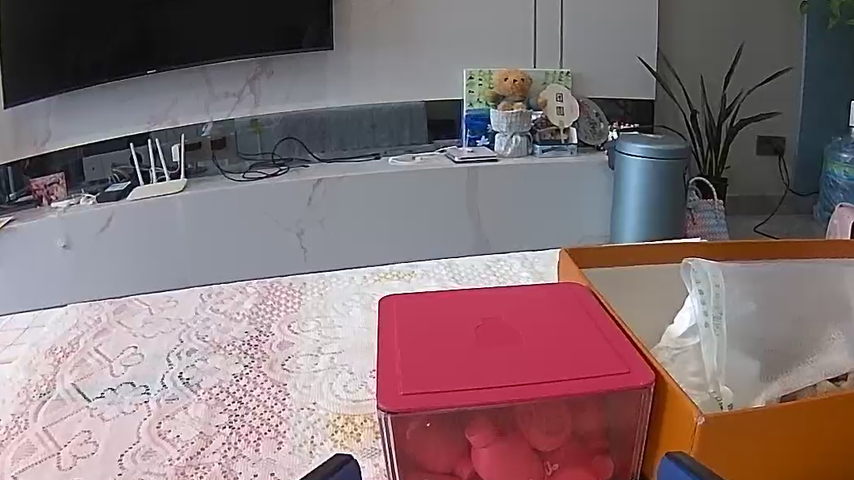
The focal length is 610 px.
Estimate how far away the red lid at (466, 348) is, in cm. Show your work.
True size ≈ 12.0 cm
Edges: (377, 355), (627, 337)
Size in pixels = √((627 − 377)² + (355 − 337)²) = 251 px
Distance from the camera = focal length × true size ÷ size in pixels = 610 × 12.0 ÷ 251 = 29.2 cm
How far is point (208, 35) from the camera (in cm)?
158.5
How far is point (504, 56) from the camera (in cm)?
198.9
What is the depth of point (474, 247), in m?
1.983
